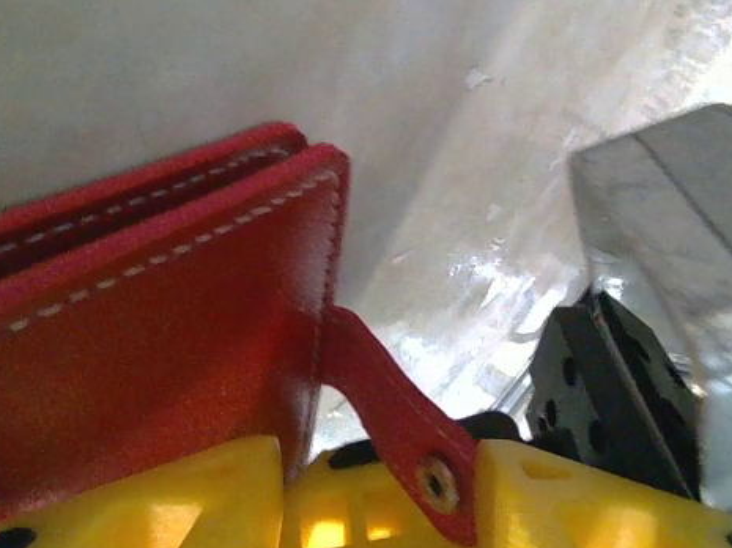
Of the spot at (372, 452) and the spot at (328, 37), which one is farther from the camera? The spot at (372, 452).
Is the spot at (271, 391) located more distant from the camera compared to the card holder @ (101, 348)? Reply YES or NO. YES.
For this image, determine the depth of the spot at (254, 101). 3.4 inches.
how far away is the spot at (680, 414) from the camera in this shot 4.8 inches.
Camera-to-spot at (554, 104) range? 7.1 inches.
What's the camera's distance to the spot at (170, 479)? 3.0 inches.
